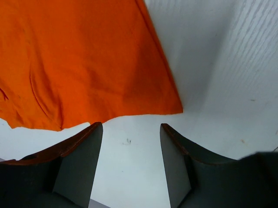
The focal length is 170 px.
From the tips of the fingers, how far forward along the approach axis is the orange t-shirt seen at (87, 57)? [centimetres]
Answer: Around 5.5 centimetres.
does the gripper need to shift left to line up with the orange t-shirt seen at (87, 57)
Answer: Yes.
